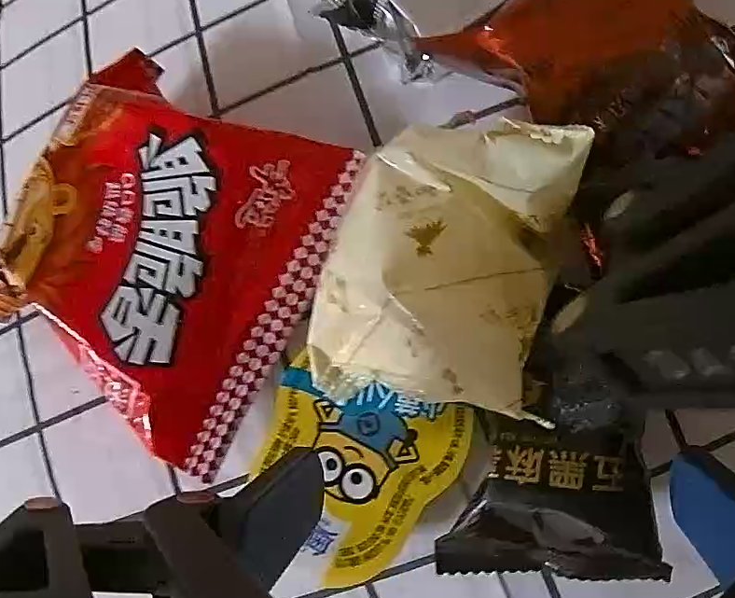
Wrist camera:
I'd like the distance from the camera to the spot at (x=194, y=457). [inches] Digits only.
7.4
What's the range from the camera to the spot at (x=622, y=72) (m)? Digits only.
0.151
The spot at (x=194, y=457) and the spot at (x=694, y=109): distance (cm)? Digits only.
16.0
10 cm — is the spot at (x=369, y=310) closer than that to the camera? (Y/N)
N
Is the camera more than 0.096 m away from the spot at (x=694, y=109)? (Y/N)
Y
